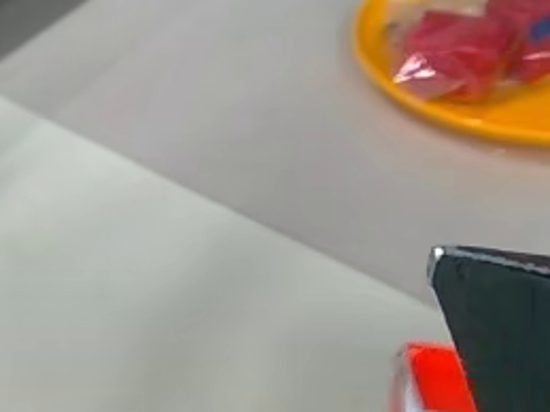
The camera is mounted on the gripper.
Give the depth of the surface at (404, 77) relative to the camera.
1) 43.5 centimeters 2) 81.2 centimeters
1)
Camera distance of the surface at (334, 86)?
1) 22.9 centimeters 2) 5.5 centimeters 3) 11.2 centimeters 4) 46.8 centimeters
4)
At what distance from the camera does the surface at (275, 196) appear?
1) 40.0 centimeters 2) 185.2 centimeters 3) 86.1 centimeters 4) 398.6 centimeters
1)
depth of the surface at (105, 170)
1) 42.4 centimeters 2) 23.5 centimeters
1)
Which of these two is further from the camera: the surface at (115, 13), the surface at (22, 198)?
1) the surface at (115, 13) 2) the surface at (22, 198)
1)
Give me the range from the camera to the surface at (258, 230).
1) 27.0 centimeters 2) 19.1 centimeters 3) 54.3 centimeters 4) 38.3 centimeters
4)
